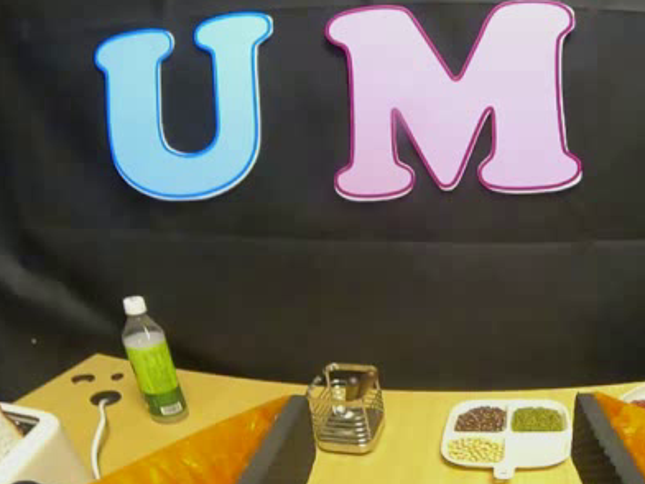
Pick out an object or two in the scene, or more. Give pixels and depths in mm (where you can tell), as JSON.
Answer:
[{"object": "small glass jar", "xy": [348, 407]}, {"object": "green bottle", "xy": [152, 364], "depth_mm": 720}]

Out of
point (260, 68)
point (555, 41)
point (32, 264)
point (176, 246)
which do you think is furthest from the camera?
point (32, 264)

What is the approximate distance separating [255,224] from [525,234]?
1.348ft

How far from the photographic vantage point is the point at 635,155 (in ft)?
2.179

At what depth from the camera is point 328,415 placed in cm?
65.7

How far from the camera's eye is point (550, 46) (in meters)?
0.653

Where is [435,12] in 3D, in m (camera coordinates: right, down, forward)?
(0.147, -0.372, 0.687)

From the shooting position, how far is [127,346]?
0.718 m

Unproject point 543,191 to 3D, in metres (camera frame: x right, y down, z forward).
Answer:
(0.310, -0.079, 0.712)

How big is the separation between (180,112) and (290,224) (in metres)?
0.277

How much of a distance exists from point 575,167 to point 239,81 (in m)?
0.524

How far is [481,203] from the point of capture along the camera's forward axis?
0.740m

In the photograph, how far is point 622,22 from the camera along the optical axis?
2.033 ft

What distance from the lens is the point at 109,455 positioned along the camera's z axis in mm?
657

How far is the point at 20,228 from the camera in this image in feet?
3.320

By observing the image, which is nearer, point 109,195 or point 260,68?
point 260,68

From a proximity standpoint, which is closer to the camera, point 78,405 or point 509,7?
point 509,7

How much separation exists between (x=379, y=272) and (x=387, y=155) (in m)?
0.201
